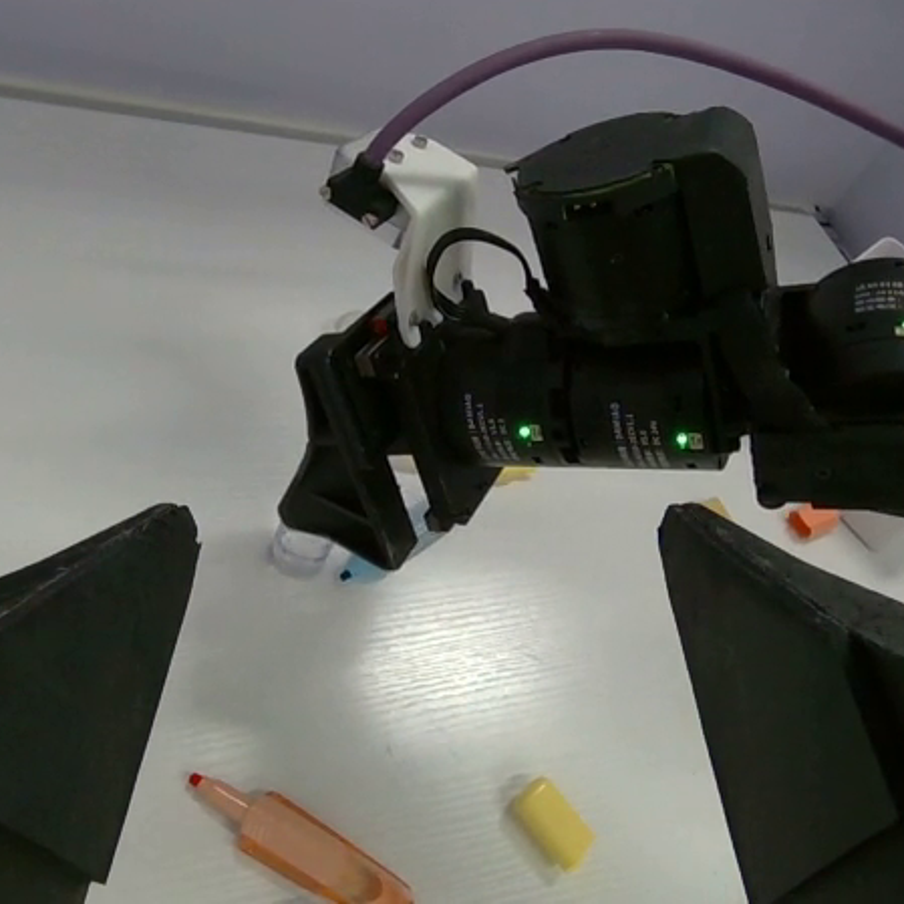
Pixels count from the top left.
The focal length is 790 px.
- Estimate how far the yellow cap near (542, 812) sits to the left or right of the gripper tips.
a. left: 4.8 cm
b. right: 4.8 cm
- b. right: 4.8 cm
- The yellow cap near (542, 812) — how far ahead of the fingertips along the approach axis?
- 1.6 cm
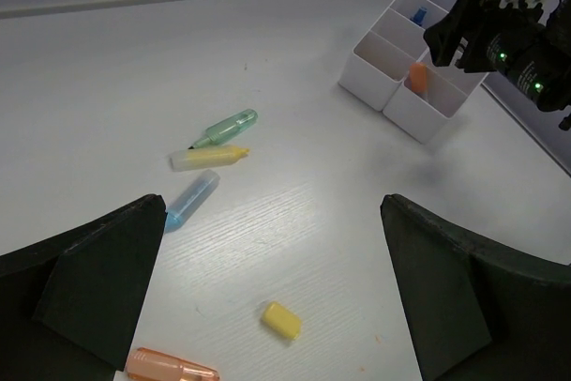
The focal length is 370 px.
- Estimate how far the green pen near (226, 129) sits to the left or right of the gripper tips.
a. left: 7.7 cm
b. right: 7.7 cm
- a. left: 7.7 cm
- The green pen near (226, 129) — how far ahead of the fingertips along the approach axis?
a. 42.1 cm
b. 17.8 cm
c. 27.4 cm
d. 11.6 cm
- c. 27.4 cm
